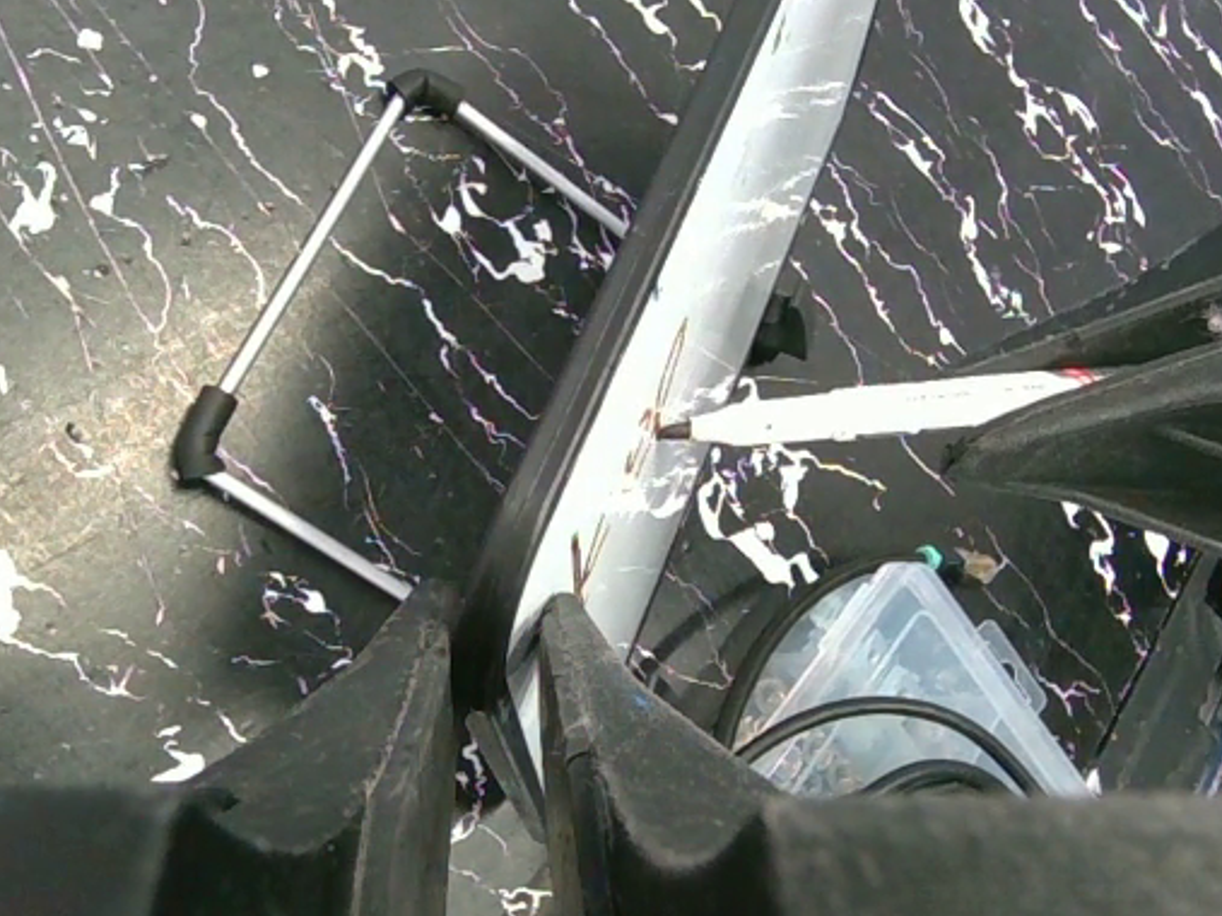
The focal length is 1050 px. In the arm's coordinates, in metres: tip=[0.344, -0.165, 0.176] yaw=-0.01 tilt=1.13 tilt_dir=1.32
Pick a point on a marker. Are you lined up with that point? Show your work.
Marker: pixel (880, 410)
Going straight down, the gripper lands at: (237, 645)
Offset right in the image ≈ 0.081 m
Offset up in the image ≈ 0.040 m
Image right, in the arm's axes = (cos(yaw), sin(yaw)) = (cos(-0.01), sin(-0.01)) = (1.000, -0.010)
Image up, in the arm's axes = (-sin(yaw), cos(yaw)) = (0.010, 1.000)
Move = offset right × image right + offset up × image up = 0.081 × (1.000, -0.010) + 0.040 × (0.010, 1.000) = (0.081, 0.039) m
Target = tip + move = (0.344, -0.165) + (0.081, 0.039) = (0.425, -0.126) m
Length of the move = √(0.081² + 0.039²) = 0.090 m
Lined up (within 0.02 m)? 0.090 ≥ 0.02, so no
